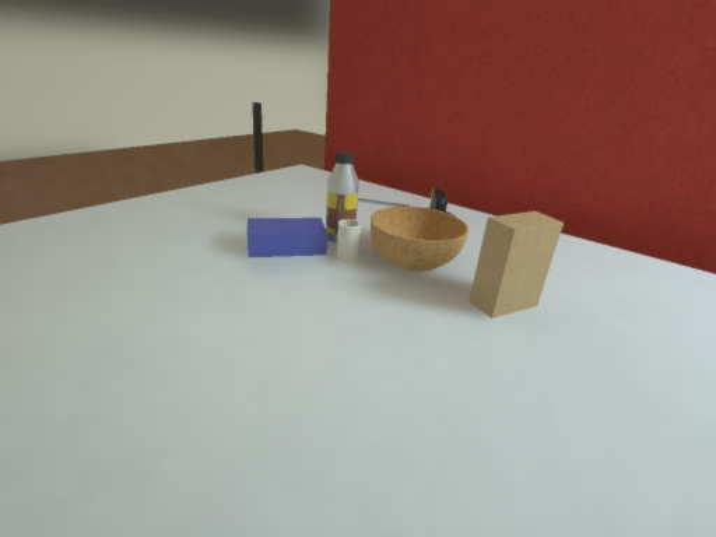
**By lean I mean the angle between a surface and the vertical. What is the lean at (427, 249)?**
7 deg

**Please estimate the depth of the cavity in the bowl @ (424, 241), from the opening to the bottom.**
6.0 cm

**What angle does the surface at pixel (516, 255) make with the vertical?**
1 deg

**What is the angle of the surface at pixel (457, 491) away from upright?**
90 deg

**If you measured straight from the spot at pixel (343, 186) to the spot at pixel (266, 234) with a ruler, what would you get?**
14.3 cm

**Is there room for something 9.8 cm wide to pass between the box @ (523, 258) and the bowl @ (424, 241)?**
No

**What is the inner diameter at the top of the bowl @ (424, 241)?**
14.4 cm

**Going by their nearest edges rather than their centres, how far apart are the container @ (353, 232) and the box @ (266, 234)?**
1.6 cm

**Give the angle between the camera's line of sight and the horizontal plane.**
27 deg

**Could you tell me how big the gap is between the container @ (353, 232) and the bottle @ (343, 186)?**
3.8 cm

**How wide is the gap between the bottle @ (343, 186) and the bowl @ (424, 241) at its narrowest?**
3.8 cm

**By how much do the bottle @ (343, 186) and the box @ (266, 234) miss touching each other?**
0.9 cm

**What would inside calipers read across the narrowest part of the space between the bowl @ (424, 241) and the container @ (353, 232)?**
1.5 cm

